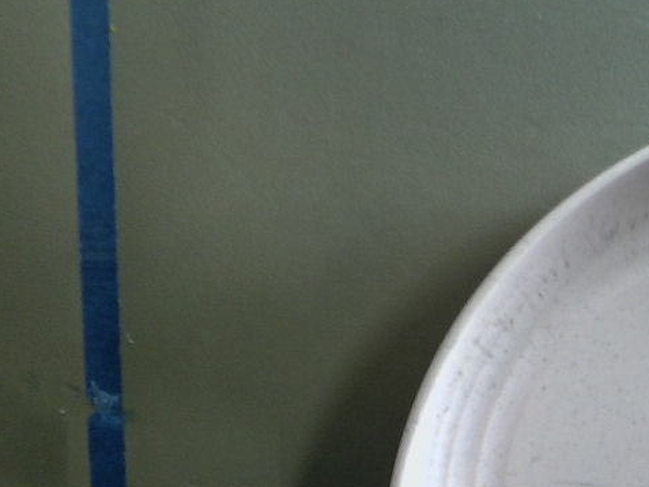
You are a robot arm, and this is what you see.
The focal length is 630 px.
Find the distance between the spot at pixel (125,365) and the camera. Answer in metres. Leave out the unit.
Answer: 0.171
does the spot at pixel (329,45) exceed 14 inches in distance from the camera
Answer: no
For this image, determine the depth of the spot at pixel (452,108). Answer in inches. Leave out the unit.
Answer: 6.8
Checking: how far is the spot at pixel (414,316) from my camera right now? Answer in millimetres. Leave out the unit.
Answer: 177
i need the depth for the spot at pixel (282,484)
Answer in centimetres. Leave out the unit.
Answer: 17.8
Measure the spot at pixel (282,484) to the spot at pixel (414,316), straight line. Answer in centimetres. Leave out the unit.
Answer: 6.0
